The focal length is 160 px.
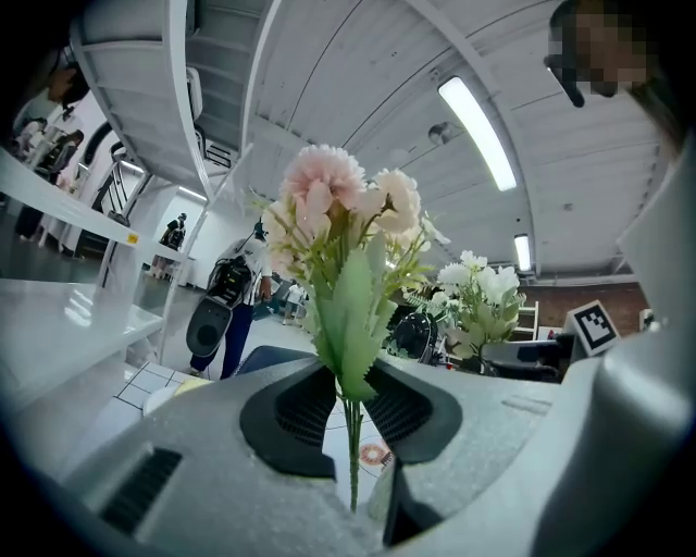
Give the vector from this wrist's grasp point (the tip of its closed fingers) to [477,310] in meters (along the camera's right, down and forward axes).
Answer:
(0.194, 0.004, 0.103)

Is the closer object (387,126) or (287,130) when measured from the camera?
(387,126)

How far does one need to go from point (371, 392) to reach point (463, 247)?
3.843m

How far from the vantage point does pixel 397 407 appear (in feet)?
0.224

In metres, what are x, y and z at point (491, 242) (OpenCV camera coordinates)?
(2.702, -0.601, 2.495)

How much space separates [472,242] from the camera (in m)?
2.731

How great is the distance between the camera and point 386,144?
1585mm

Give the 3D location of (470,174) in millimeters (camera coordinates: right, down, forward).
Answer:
(1476, -1198, 1528)

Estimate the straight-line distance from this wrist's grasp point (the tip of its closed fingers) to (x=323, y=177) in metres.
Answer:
0.117

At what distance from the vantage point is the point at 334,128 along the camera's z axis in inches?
60.78

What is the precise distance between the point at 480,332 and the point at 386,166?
7.508 feet

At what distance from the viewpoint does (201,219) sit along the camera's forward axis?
85.3 cm

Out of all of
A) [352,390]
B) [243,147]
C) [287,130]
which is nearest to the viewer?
[352,390]

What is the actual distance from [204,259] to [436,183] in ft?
16.301

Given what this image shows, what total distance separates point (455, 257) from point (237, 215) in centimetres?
554.9

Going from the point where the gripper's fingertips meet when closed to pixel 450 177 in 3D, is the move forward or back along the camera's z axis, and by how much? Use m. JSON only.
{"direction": "forward", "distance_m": 1.593}

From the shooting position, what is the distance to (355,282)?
78mm

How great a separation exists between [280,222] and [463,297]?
0.316 metres

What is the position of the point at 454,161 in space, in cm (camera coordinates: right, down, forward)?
(121.8, -129.0, 147.1)

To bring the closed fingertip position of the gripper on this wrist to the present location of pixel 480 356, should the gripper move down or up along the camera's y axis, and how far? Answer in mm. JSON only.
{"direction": "down", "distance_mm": 65}

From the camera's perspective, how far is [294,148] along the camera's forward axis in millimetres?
1744

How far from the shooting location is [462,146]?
1257mm

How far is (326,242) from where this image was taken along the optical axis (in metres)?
0.095

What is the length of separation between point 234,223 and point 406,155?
13.816ft

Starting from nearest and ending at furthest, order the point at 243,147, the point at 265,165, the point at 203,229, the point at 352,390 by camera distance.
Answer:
the point at 352,390 → the point at 243,147 → the point at 265,165 → the point at 203,229

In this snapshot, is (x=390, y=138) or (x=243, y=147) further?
(x=390, y=138)
